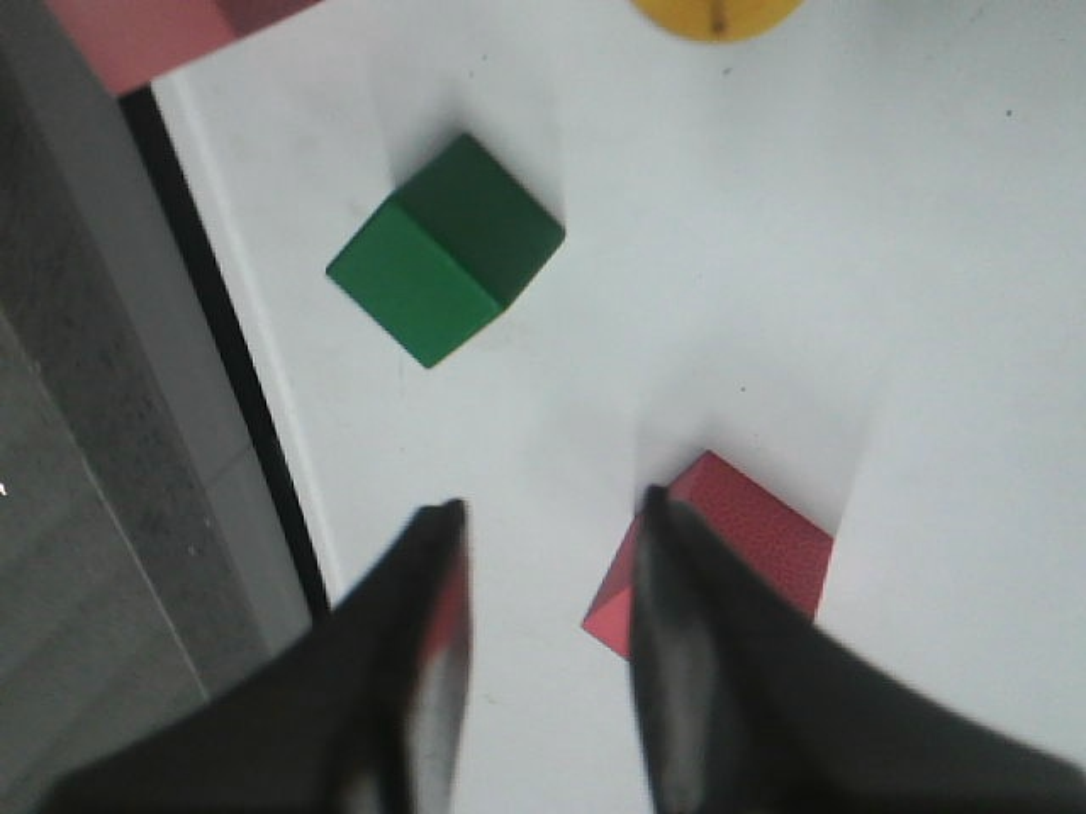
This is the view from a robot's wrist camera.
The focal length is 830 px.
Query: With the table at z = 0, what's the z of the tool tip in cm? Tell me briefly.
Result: The drop is 16.6 centimeters.
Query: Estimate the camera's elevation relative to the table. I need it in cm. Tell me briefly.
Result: It's 22.7 centimeters up.
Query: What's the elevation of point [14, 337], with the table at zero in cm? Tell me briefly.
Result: It's 9.6 centimeters up.
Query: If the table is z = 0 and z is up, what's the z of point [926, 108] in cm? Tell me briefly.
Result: It's 0.0 centimeters up.
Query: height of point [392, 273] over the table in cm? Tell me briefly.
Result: Its height is 5.0 centimeters.
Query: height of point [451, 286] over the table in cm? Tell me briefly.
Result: Its height is 5.0 centimeters.
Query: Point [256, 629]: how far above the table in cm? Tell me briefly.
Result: Its height is 5.1 centimeters.
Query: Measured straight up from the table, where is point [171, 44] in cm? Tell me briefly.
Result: It's 6.0 centimeters up.
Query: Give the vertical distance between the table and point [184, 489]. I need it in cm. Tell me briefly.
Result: It's 6.0 centimeters up.
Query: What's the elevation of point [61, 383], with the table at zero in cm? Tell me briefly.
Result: Its height is 9.0 centimeters.
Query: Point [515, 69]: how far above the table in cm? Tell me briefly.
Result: Its height is 0.0 centimeters.
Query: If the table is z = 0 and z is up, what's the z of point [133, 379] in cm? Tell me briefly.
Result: It's 6.3 centimeters up.
